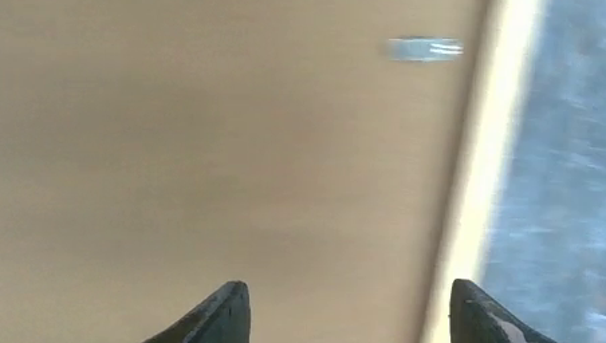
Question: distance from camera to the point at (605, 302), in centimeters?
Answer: 24.4

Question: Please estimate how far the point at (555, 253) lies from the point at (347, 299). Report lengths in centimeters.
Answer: 9.2

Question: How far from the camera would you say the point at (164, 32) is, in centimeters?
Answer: 21.2

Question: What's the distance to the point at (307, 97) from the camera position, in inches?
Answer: 8.5

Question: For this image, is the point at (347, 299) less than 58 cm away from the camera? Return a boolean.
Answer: True

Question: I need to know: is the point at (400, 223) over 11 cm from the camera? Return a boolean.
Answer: True

